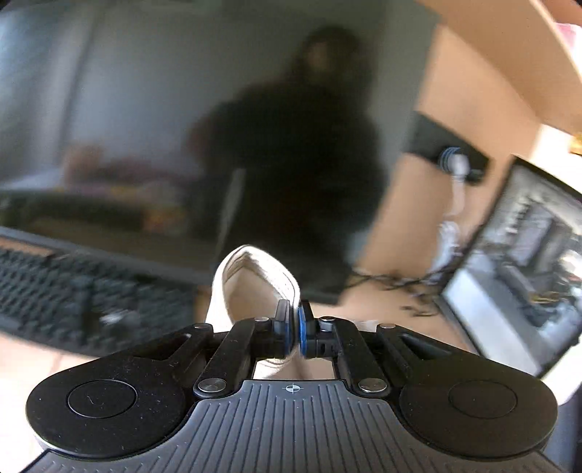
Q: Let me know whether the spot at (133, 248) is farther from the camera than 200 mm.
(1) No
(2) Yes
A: (2)
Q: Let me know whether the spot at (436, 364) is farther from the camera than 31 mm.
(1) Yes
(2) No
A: (1)
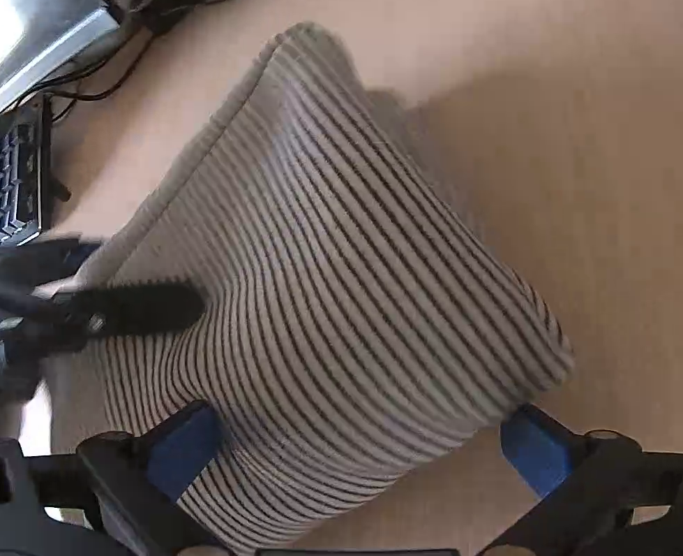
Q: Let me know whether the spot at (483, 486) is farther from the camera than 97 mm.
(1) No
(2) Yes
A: (2)
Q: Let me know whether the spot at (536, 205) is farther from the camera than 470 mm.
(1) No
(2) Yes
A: (1)
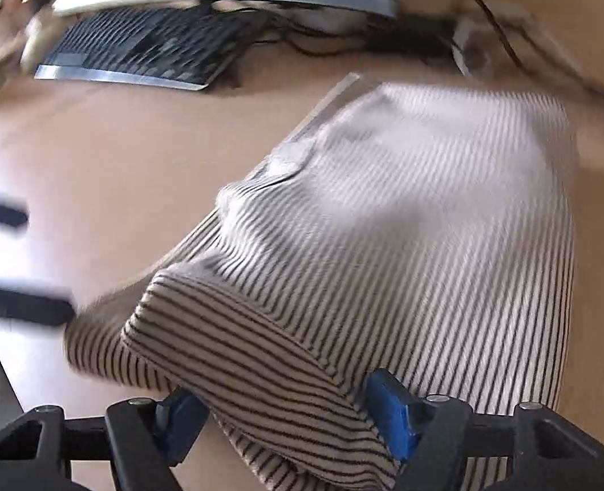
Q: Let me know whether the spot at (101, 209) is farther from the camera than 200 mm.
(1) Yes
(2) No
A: (1)
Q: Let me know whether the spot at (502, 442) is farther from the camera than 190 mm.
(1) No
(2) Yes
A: (1)
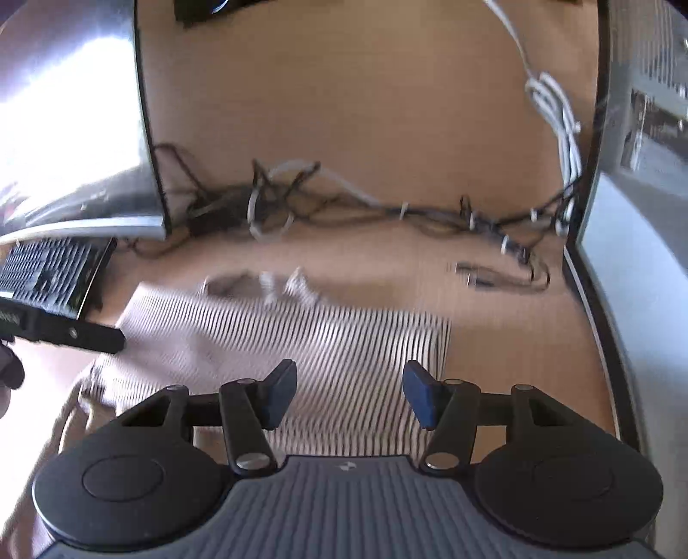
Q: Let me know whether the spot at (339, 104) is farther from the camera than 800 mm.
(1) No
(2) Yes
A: (1)
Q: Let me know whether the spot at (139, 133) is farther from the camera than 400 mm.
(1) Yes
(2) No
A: (2)
